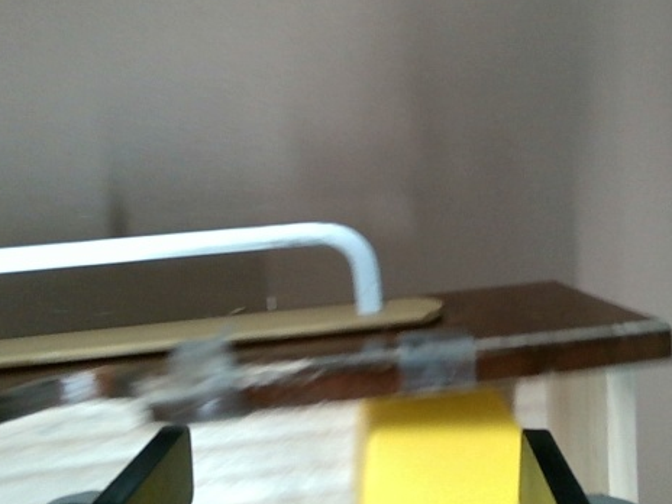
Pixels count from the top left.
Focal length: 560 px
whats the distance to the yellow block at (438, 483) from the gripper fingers About 66 mm
